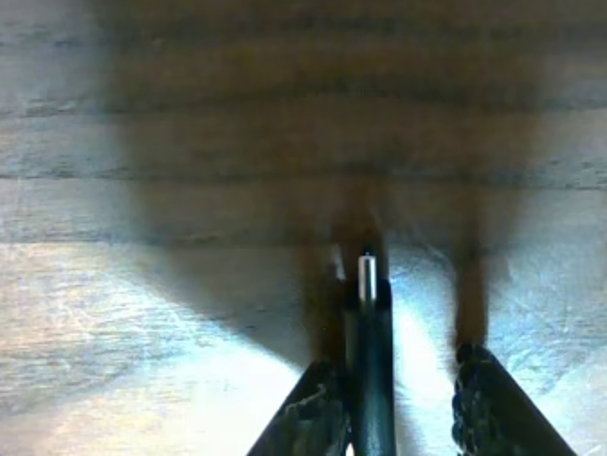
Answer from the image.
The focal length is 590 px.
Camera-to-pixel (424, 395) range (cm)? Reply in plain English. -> From the viewpoint of this photo, pixel (424, 395) is 10.0 cm away.
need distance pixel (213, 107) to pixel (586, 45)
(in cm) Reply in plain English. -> The distance of pixel (213, 107) from pixel (586, 45) is about 4.6 cm.
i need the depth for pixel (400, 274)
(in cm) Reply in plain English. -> Measured from the camera, pixel (400, 274) is 8.6 cm away.
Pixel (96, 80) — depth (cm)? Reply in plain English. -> Pixel (96, 80) has a depth from the camera of 7.4 cm.
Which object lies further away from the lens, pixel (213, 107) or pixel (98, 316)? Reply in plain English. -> In this photo, of pixel (213, 107) and pixel (98, 316), the more distant one is pixel (98, 316).
